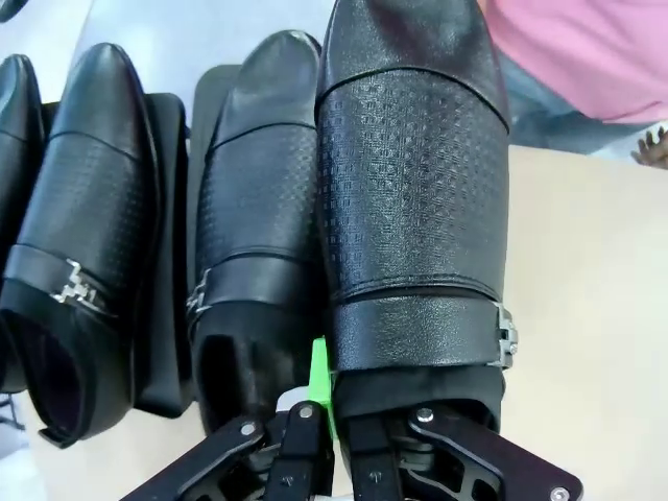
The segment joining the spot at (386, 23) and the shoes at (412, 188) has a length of 2.4 in.
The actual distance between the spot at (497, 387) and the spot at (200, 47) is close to 59.6 in.
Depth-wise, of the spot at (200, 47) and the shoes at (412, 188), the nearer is the shoes at (412, 188).
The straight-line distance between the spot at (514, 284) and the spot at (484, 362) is 10.4 in.
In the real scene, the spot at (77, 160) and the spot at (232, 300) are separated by 5.4 in, point to point.
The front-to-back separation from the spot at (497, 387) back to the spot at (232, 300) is 2.1 in.
